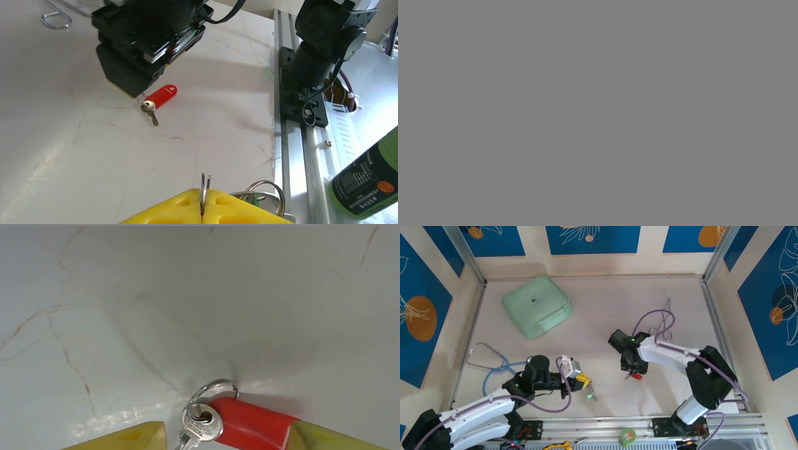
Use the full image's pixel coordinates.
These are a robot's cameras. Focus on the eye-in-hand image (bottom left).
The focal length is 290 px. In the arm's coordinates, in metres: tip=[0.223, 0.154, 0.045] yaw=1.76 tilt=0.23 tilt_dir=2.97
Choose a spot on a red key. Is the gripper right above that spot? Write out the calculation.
Red key: pixel (252, 429)
Going straight down, the gripper lands at: (222, 395)
Offset right in the image ≈ 0.012 m
Offset up in the image ≈ -0.011 m
Image right, in the arm's axes = (cos(yaw), sin(yaw)) = (cos(1.76), sin(1.76)) = (-0.188, 0.982)
Image up, in the arm's axes = (-sin(yaw), cos(yaw)) = (-0.982, -0.188)
Move = offset right * image right + offset up * image up = 0.012 * (-0.188, 0.982) + (-0.011) * (-0.982, -0.188) = (0.009, 0.014) m
Goal = tip + move = (0.223, 0.154) + (0.009, 0.014) = (0.232, 0.168) m
Distance to move = sqrt(0.009^2 + 0.014^2) = 0.017 m
Lined up (within 0.02 m)? 0.017 < 0.02, so yes
